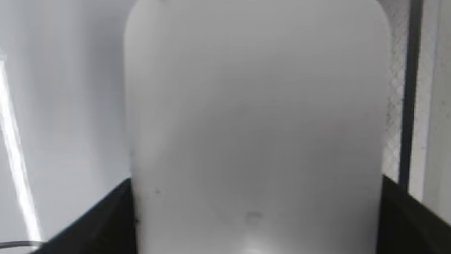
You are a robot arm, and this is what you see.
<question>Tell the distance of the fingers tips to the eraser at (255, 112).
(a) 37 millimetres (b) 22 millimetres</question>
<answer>(a) 37 millimetres</answer>
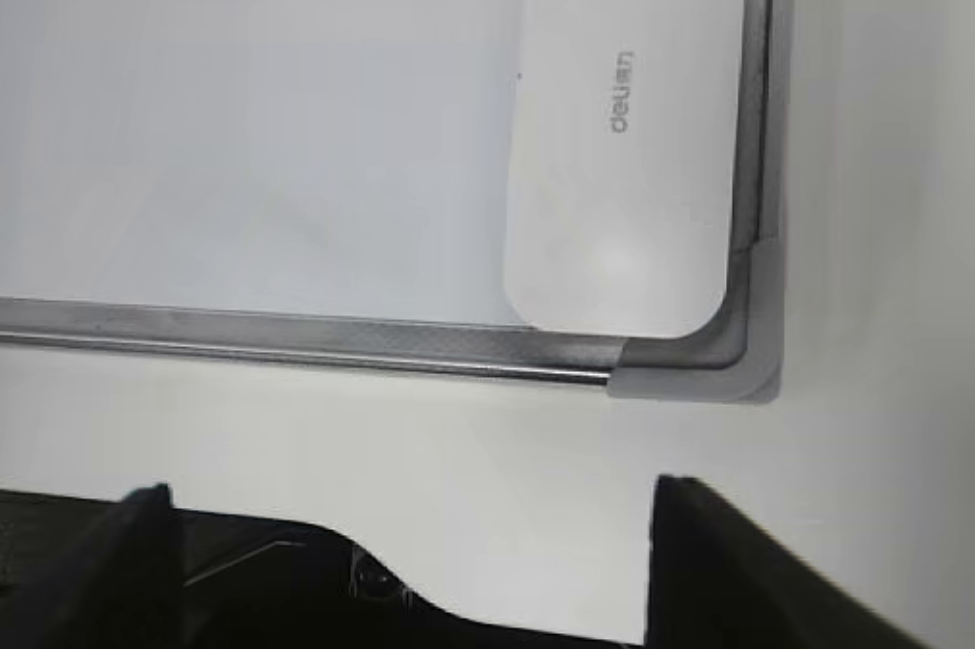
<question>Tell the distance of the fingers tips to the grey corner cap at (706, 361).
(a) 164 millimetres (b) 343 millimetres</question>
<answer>(a) 164 millimetres</answer>
